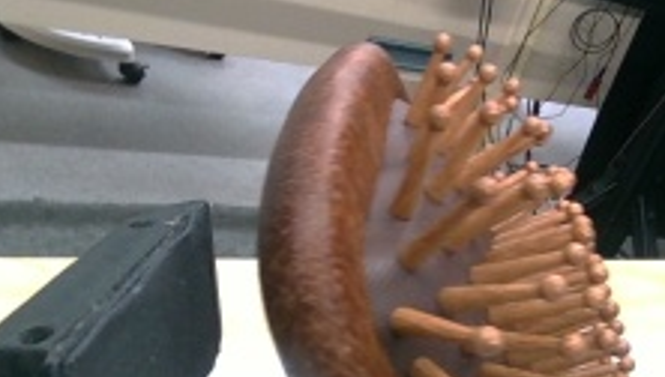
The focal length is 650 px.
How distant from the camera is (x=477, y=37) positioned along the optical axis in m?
1.446

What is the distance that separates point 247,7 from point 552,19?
69.1cm

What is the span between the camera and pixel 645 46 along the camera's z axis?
4.047 ft

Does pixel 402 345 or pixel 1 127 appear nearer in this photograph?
pixel 402 345

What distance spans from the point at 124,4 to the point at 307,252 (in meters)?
1.299

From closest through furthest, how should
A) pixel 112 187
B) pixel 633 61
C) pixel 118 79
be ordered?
pixel 633 61, pixel 112 187, pixel 118 79

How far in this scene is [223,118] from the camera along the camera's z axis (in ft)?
5.801

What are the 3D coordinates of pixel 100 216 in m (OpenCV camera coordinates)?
(-0.442, 0.055, 1.334)

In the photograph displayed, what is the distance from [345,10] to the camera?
1346 millimetres

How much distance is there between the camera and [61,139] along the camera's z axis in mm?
1519

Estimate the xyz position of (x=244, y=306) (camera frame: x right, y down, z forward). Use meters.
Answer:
(-0.045, 0.062, 0.349)

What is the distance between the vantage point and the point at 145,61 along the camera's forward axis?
1.928 meters

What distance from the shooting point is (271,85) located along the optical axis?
199.7 centimetres

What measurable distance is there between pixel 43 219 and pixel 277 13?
1.931 ft

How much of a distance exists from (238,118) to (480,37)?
0.694m

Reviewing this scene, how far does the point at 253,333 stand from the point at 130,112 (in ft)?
4.750

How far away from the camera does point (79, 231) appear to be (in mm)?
1289

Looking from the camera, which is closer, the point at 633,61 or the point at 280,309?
the point at 280,309

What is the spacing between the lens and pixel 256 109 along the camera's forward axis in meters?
1.857

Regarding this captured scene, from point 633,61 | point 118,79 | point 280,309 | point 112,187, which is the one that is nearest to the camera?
point 280,309

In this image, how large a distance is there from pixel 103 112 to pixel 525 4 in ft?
3.379

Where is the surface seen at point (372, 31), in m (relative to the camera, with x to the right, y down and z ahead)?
(0.090, -0.335, 1.387)
